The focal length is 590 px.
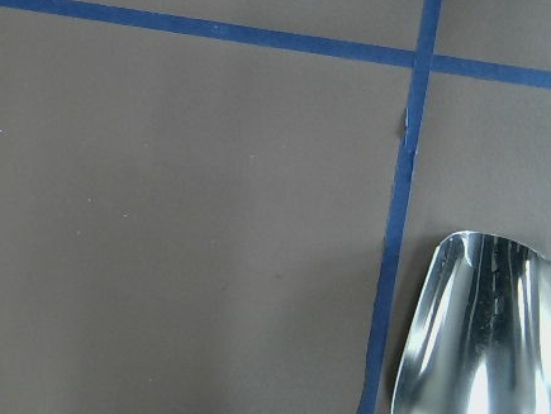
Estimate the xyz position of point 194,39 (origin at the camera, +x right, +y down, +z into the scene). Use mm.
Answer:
(-48, -99, 342)

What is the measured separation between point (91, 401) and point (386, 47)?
10.66 inches

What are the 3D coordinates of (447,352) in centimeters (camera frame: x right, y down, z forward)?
(9.4, 8.0, 33.0)

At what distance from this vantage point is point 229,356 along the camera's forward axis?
34.3cm

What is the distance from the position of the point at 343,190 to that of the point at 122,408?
0.599 ft

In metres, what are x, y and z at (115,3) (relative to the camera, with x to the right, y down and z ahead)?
(-0.095, -0.121, 0.341)

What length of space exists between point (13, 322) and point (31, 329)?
0.012 meters

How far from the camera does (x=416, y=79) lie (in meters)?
0.344

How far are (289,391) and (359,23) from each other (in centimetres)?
21.9

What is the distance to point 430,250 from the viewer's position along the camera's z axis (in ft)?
1.132

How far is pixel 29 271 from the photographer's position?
13.41 inches

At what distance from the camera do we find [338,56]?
0.343 meters

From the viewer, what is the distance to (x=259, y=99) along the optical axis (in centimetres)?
34.3

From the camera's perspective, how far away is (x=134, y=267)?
34.2 centimetres

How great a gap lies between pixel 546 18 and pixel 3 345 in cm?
37.1

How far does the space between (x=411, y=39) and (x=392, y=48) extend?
1.2 centimetres

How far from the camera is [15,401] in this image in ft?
1.119

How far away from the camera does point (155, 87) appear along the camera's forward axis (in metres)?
0.342
